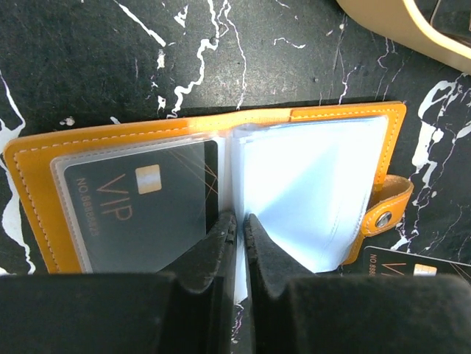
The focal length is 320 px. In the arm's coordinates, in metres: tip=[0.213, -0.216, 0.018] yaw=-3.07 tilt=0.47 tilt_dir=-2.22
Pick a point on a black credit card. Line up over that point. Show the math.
Black credit card: pixel (143, 195)
Going straight down, the gripper lands at: (236, 213)
Error right in the image ≈ -0.040 m
Error up in the image ≈ 0.023 m
Image right, in the arm's axes = (cos(yaw), sin(yaw)) = (cos(-3.07), sin(-3.07)) = (-0.997, -0.072)
Image up, in the arm's axes = (-sin(yaw), cos(yaw)) = (0.072, -0.997)
Move = error right × image right + error up × image up = -0.040 × (-0.997, -0.072) + 0.023 × (0.072, -0.997) = (0.042, -0.020) m
Target = tip + move = (0.213, -0.216) + (0.042, -0.020) = (0.255, -0.236) m
Length of the move = √(0.042² + (-0.020)²) = 0.047 m
Lined up to begin with (within 0.02 m)? 0.047 ≥ 0.02, so no
